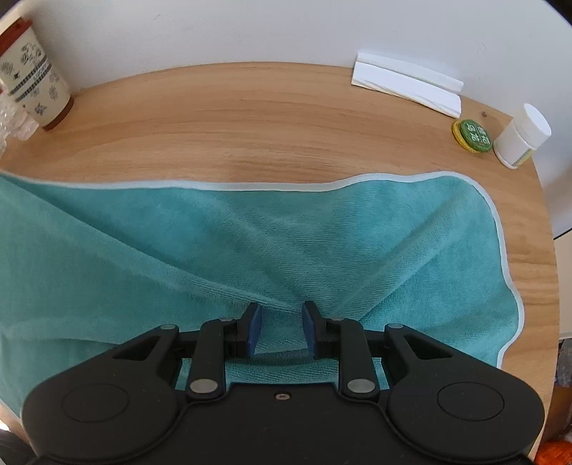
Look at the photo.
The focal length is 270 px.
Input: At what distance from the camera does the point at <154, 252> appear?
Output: Maybe 16.4 centimetres.
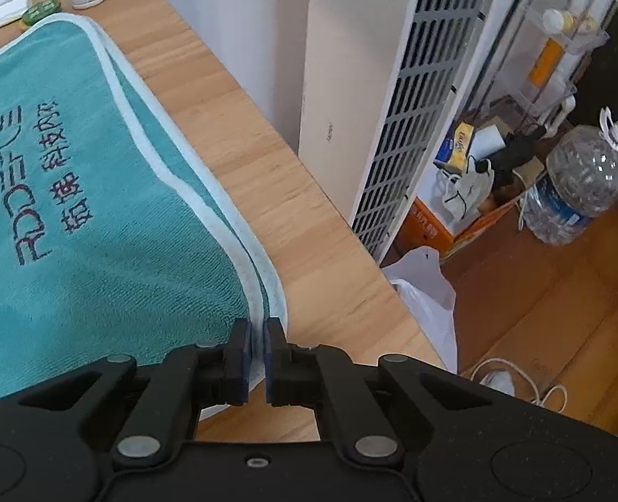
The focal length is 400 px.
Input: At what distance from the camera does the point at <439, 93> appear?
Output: Maybe 41.2 centimetres.
